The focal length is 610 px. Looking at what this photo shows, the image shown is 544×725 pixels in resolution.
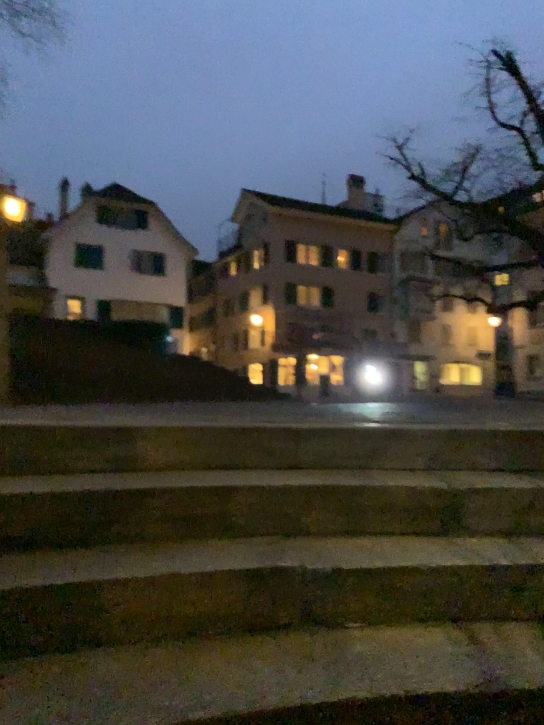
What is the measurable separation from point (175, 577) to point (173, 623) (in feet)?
0.33

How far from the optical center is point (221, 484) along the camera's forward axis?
1.82 metres

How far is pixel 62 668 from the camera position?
1271 mm

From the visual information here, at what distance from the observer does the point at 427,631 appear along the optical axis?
1544 millimetres

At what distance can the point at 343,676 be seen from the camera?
130 centimetres

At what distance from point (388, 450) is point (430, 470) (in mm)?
171

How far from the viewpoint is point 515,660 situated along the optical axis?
4.65 feet

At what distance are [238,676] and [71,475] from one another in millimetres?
748

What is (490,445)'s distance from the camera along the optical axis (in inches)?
91.0

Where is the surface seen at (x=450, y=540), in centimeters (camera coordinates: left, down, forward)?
(-54, 56, 181)

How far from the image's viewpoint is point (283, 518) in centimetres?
186

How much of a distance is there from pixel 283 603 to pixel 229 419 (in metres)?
0.82

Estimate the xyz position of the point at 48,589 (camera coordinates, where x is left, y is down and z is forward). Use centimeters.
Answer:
(50, 53, 137)

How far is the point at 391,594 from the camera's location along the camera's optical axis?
5.21ft

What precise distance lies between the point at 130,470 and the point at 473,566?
1.06 meters

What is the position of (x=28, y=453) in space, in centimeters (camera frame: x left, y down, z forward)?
(76, 31, 190)

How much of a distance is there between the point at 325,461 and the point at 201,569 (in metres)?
0.84

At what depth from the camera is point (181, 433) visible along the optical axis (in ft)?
7.04
